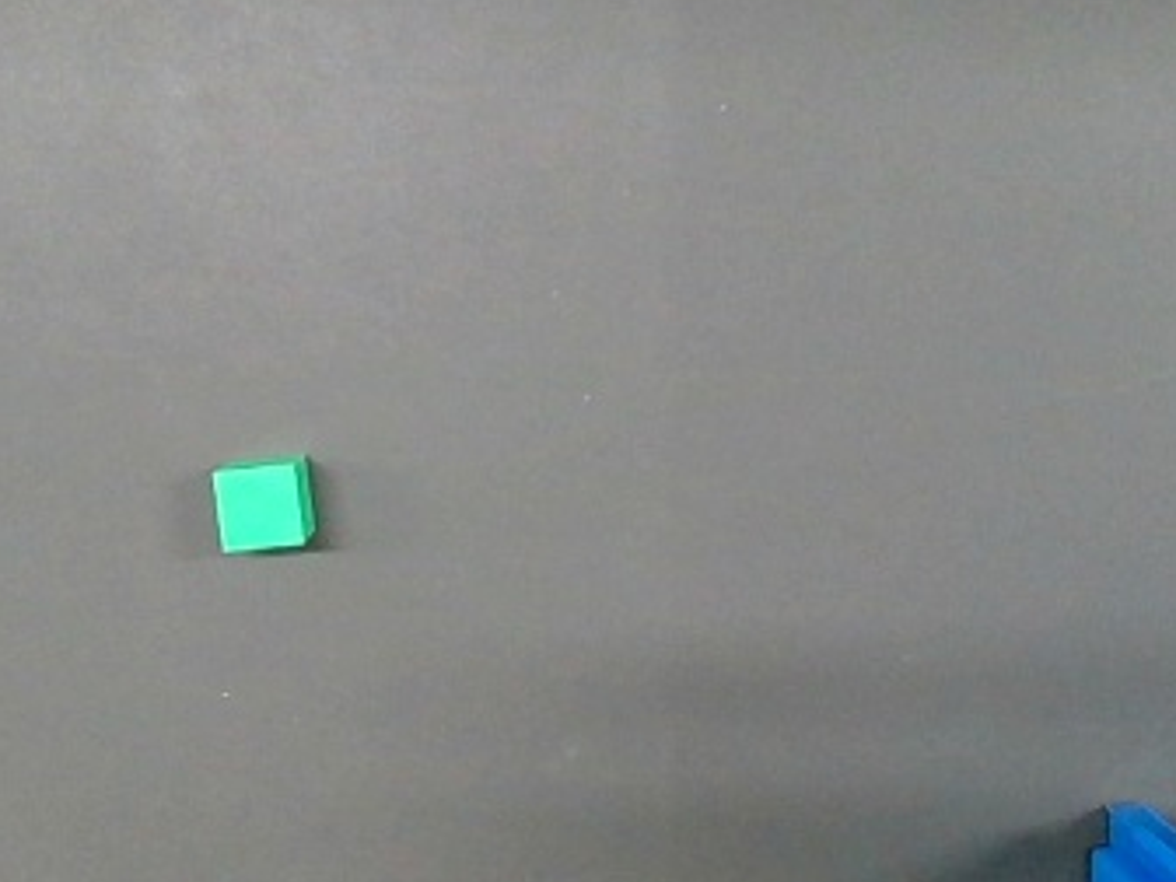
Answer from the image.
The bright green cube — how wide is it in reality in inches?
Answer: 1.6 inches
